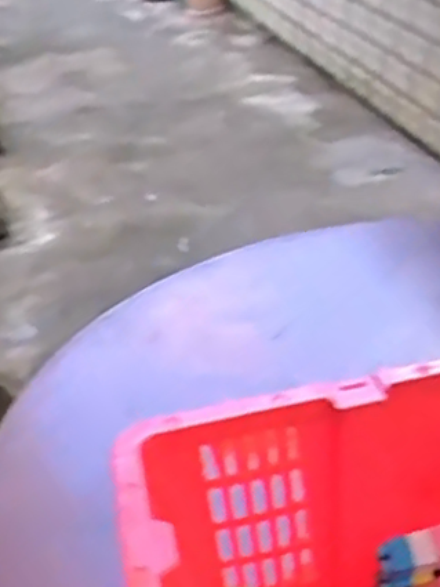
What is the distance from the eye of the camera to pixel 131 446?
20.66 inches

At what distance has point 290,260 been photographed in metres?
0.933

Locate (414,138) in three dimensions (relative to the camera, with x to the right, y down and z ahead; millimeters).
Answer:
(508, -401, 2257)

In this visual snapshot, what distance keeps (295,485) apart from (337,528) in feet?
0.158

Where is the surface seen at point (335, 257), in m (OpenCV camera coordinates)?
(0.125, -0.038, 0.926)

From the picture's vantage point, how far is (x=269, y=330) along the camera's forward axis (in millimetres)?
880

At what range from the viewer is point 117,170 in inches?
92.59

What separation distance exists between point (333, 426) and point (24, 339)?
134.1 centimetres

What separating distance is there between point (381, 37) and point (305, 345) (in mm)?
1693

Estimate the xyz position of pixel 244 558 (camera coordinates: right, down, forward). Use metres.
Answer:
(0.017, 0.183, 0.588)

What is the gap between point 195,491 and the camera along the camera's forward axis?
22.08 inches

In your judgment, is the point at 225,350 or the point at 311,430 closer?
the point at 311,430

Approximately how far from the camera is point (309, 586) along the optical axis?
1.969 feet

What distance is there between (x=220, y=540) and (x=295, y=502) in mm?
58

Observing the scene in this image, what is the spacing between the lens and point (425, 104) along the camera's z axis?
2237 millimetres

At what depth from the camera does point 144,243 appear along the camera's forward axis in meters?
2.180

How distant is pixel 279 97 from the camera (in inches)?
103.51

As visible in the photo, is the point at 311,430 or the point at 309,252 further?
the point at 309,252

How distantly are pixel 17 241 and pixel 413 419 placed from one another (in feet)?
5.975

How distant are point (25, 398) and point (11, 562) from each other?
0.557 ft
